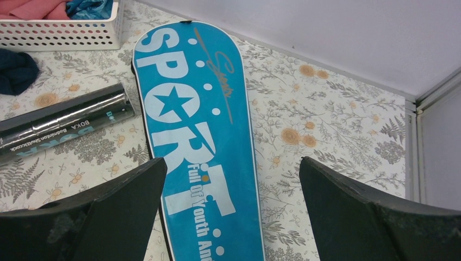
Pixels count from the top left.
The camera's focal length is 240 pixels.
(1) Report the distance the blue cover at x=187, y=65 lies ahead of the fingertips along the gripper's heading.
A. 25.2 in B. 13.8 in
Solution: B. 13.8 in
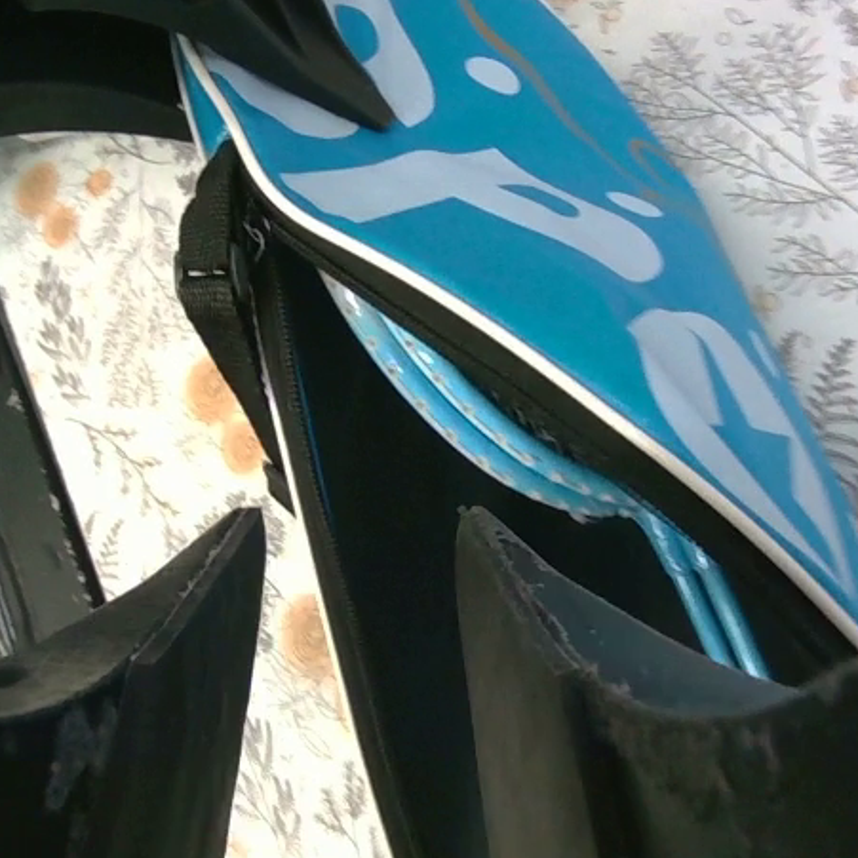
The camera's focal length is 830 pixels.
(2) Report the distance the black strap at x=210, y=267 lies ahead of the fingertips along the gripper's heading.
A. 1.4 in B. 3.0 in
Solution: B. 3.0 in
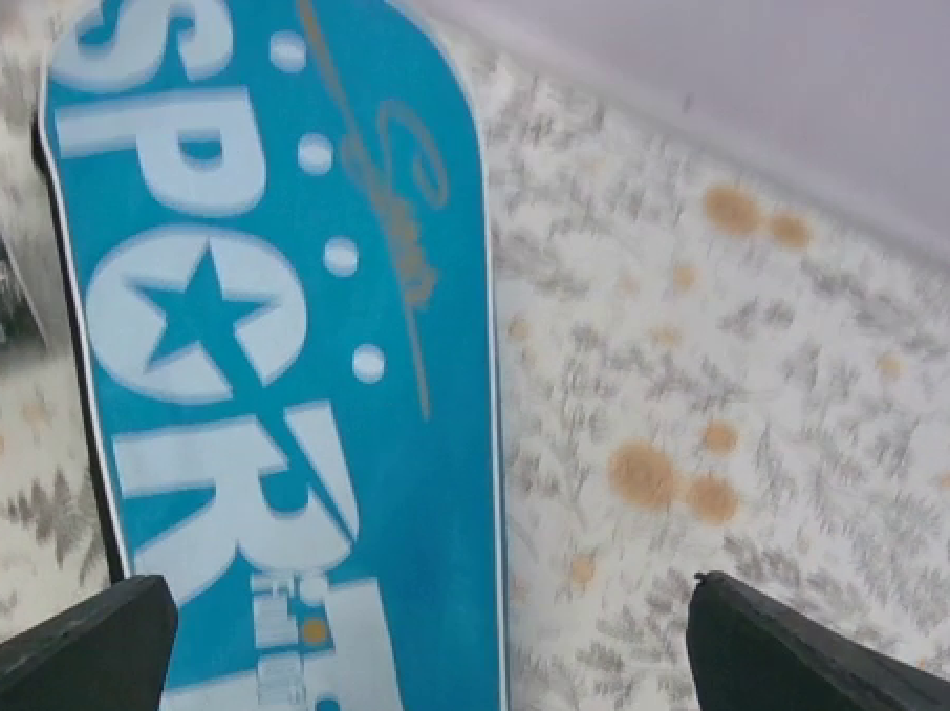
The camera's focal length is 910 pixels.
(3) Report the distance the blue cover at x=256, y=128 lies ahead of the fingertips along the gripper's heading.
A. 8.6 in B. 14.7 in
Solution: B. 14.7 in
